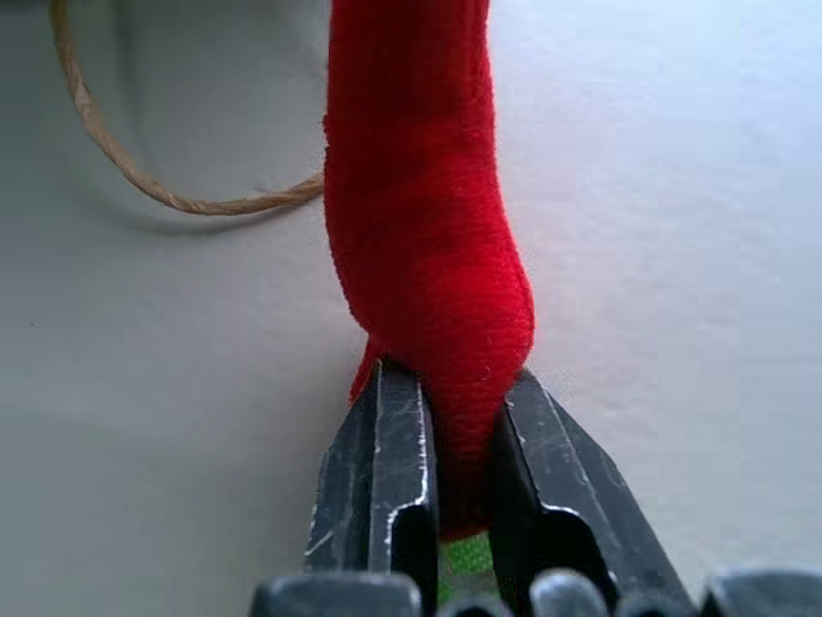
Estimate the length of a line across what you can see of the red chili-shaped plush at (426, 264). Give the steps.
True size ≈ 3.0 cm
Edges: (340, 277), (515, 251)
Size in pixels = √((515 - 340)² + (277 - 251)²) = 177 px
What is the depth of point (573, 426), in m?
0.070
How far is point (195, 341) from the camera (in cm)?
13.4
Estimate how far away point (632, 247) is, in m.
0.127
